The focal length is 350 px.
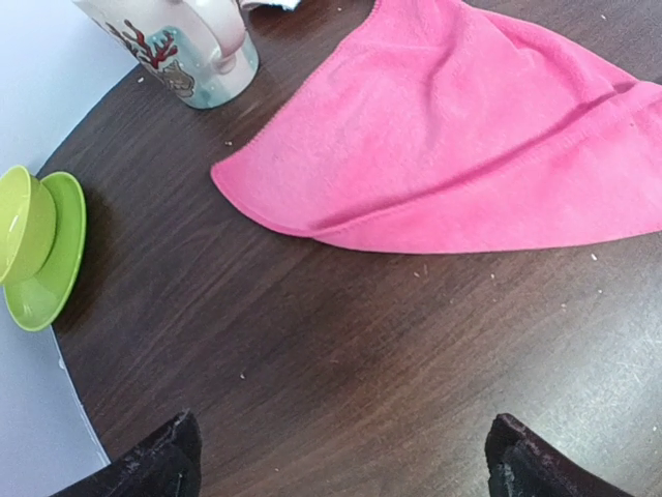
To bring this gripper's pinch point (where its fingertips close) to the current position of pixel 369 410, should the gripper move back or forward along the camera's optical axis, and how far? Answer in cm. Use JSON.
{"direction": "forward", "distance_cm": 9.1}

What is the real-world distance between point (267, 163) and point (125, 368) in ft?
0.60

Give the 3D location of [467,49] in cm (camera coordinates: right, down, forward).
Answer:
(9.8, -16.2, 22.4)

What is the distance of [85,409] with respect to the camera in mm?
216

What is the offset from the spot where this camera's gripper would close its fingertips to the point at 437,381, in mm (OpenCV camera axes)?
(53, 15, 88)

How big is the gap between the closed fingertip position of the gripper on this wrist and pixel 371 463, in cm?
10.7

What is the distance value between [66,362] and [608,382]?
40.6cm

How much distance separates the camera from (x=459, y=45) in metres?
0.23

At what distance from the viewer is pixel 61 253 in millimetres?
247

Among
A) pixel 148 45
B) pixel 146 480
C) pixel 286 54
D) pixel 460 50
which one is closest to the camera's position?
pixel 146 480

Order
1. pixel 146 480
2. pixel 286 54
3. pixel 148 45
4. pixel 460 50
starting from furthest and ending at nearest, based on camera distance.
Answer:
1. pixel 286 54
2. pixel 460 50
3. pixel 148 45
4. pixel 146 480

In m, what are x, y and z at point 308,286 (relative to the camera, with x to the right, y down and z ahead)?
(-0.019, 0.016, 0.206)

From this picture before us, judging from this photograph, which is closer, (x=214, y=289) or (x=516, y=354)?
(x=516, y=354)

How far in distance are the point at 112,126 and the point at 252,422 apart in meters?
0.30

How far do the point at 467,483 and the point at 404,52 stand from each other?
296mm

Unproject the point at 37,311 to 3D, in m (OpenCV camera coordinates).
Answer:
(-0.280, 0.048, 0.236)

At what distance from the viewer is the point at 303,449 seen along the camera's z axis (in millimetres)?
185

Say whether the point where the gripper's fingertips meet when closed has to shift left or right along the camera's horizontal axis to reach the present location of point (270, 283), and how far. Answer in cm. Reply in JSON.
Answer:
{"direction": "left", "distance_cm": 4.4}

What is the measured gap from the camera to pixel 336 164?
0.713ft

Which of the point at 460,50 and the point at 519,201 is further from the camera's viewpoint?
the point at 460,50

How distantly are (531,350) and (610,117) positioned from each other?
185 millimetres

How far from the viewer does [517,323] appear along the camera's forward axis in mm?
180

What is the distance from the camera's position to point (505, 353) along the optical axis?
177mm

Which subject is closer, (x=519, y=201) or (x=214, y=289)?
(x=519, y=201)

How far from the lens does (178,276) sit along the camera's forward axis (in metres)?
0.22

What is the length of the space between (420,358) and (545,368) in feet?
0.25

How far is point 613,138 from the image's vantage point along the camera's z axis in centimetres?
18.8
